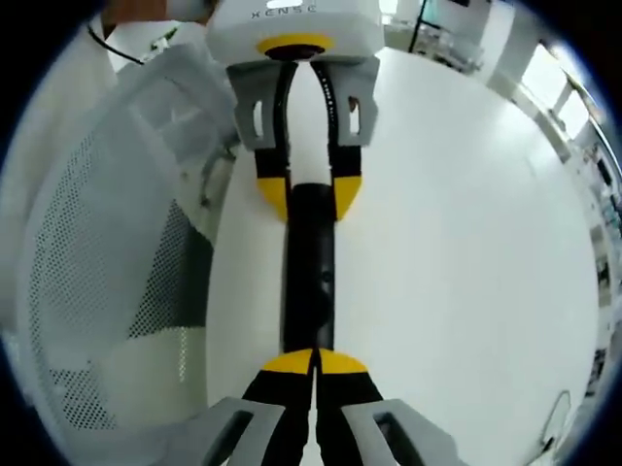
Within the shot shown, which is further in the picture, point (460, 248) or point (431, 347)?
point (460, 248)

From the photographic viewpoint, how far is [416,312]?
0.158m

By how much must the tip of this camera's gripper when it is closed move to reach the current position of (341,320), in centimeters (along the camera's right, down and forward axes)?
(1.2, 0.3, 2.9)

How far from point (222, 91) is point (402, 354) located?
352 millimetres

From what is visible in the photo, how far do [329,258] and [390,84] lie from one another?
14.17 inches

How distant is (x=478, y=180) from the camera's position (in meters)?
0.205

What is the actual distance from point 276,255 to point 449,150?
0.270 meters

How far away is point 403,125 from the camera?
23.1 centimetres

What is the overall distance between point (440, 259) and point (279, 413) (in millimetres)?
186

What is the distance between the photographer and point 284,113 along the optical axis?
0.390ft

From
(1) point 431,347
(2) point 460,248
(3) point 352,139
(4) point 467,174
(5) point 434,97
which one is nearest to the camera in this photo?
(3) point 352,139

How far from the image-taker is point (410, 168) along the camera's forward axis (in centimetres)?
20.5

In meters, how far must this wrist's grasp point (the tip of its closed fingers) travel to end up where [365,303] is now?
0.048

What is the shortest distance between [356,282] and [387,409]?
12.0 centimetres

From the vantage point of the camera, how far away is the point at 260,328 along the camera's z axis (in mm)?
155

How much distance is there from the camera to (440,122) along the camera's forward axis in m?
0.241

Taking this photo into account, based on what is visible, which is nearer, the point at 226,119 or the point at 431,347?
the point at 431,347

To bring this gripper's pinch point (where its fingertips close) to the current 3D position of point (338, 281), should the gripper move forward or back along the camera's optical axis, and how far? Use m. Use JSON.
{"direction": "forward", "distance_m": 0.039}

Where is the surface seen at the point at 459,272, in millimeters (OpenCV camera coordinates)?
(147, 24, 168)

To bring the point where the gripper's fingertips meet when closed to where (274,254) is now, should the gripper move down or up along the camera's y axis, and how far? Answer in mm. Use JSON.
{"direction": "up", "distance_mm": 50}

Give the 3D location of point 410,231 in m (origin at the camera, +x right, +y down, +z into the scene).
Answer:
(0.094, -0.016, 0.181)

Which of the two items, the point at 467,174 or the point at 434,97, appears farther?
the point at 434,97

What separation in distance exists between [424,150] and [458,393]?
0.287m

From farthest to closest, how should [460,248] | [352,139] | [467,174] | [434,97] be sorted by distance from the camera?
[434,97] → [467,174] → [460,248] → [352,139]

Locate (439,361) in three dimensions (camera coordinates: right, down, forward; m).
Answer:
(0.117, 0.105, 0.142)

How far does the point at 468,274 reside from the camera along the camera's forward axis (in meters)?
0.167

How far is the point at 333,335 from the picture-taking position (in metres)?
0.148
